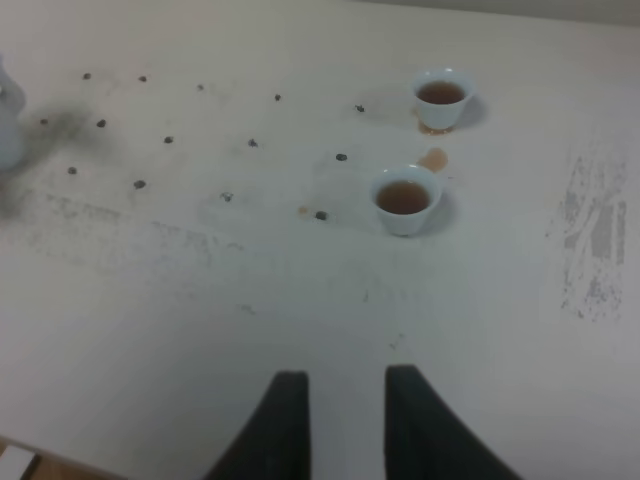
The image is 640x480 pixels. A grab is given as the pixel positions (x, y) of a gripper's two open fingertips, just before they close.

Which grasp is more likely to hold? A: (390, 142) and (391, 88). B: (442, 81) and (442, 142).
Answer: B

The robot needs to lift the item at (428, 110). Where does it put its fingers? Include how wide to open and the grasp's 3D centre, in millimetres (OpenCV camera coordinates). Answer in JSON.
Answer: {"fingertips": [[396, 106], [482, 113]], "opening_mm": 76, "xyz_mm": [106, -102, 453]}

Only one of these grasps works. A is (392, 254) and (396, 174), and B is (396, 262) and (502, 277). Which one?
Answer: A

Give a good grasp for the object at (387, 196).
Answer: [[353, 208], [451, 215]]

